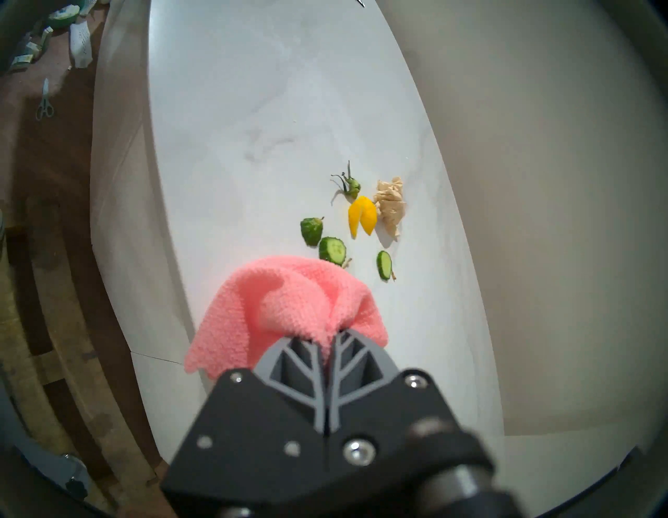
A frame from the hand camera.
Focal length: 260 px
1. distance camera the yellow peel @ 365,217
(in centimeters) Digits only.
25.5
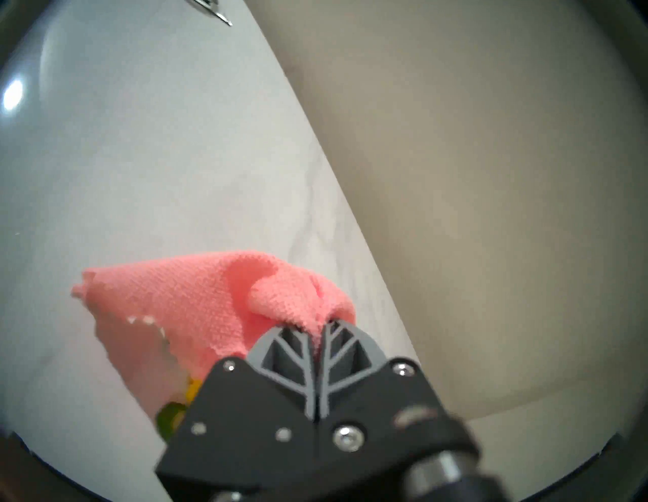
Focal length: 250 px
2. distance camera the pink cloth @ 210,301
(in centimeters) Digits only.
11.6
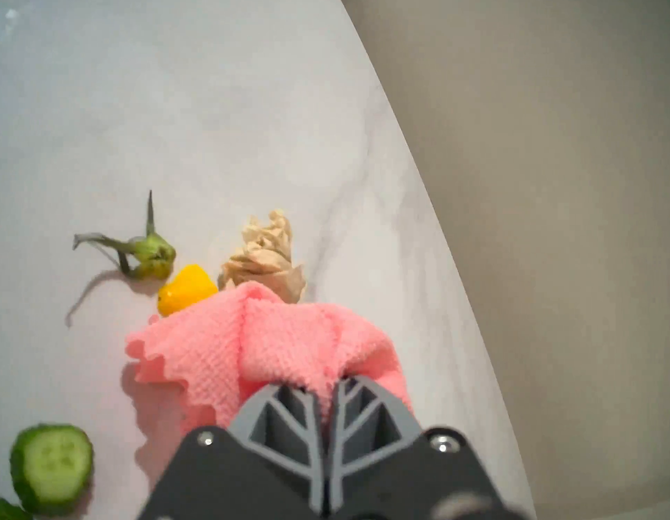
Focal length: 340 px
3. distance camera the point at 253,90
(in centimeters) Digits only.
26.6
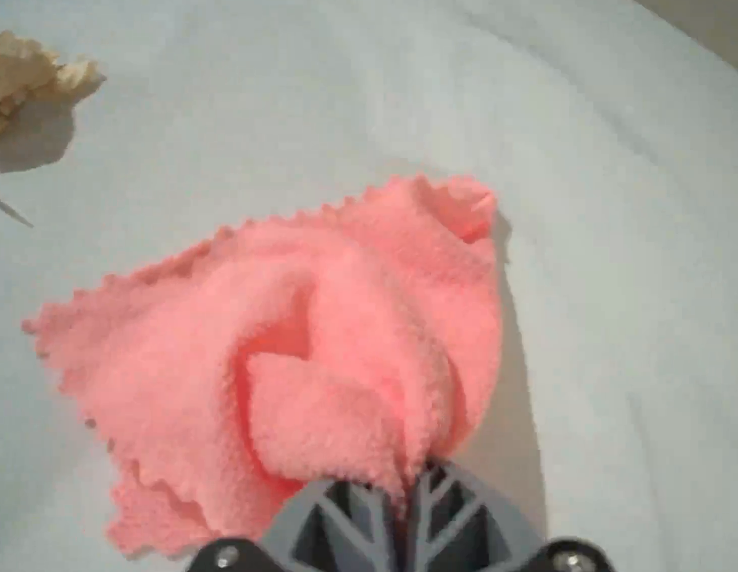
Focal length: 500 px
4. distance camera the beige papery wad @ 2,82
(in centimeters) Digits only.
19.0
